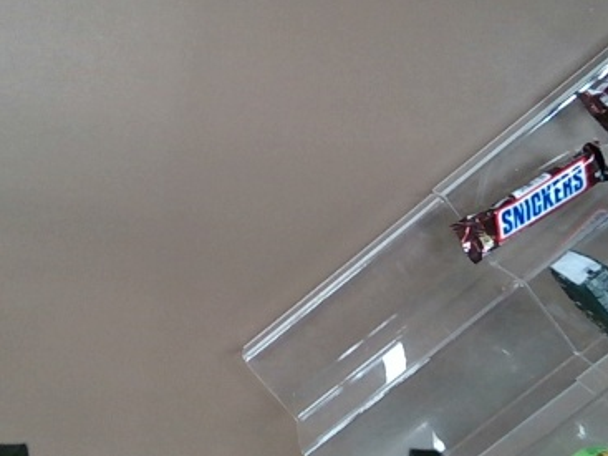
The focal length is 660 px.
(1) What's the camera's distance to the spot at x=68, y=322 in mm? Format: JSON
Solution: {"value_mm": 602}
(2) What's the camera's distance to the spot at x=507, y=214 in mm? Format: JSON
Solution: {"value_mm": 531}
(3) What's the camera's distance to the spot at x=68, y=256 in mm? Format: JSON
Solution: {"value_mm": 594}
(4) What's the camera's distance to the spot at x=247, y=98 in mm? Format: JSON
Solution: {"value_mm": 582}
(5) What's the camera's distance to the spot at x=307, y=10 in mm? Format: JSON
Solution: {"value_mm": 572}
(6) What's the camera's distance to the spot at x=217, y=218 in mm? Format: JSON
Solution: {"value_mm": 596}
(7) Could you work out the distance between the spot at x=247, y=98 and the spot at x=68, y=322 in mm? Format: JSON
Solution: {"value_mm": 264}
(8) Calculate the distance from the spot at x=378, y=228 to the spot at x=307, y=10. Use mm. Format: JSON
Solution: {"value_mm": 203}
